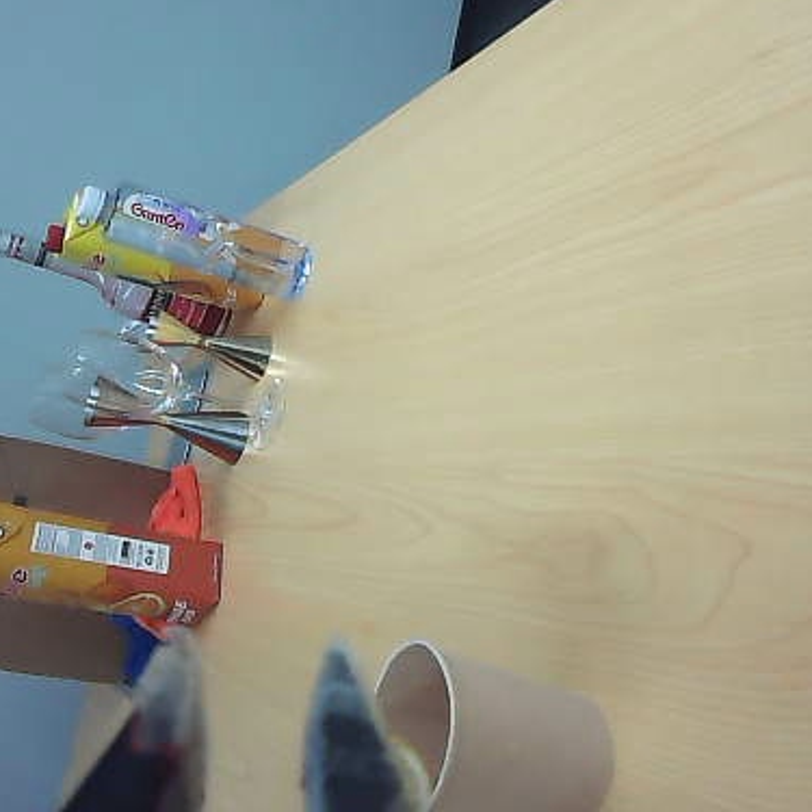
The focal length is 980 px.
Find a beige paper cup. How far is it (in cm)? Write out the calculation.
Location: (501, 741)
Endpoints: (388, 726), (607, 726)
Apparent span = 607 - 388 = 219 px
Actual span ≈ 10.0 cm
Distance = focal length × actual span / apparent span = 980 × 10.0 / 219 = 44.7 cm
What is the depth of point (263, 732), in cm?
79.1
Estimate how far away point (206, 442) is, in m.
1.03
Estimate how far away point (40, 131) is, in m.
1.99
